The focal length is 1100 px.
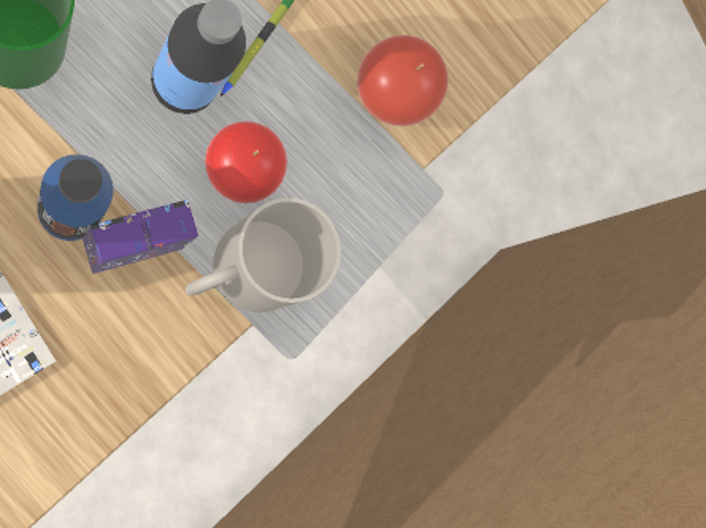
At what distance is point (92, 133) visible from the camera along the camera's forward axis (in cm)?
89.5

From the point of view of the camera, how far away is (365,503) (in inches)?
53.95

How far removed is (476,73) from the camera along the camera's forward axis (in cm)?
101.2

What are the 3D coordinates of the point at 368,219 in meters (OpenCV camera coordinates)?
(0.014, -0.039, 0.961)

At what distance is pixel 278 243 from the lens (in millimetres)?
929

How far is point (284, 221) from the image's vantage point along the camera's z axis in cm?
90.7

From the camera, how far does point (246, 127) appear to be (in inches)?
34.65

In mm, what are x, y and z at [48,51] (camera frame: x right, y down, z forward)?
(-229, -160, 807)

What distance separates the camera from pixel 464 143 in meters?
2.044

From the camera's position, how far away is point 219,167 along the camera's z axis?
34.36 inches

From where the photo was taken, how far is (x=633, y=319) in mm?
1252

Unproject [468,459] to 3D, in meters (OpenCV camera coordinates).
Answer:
(0.128, 0.217, 1.248)
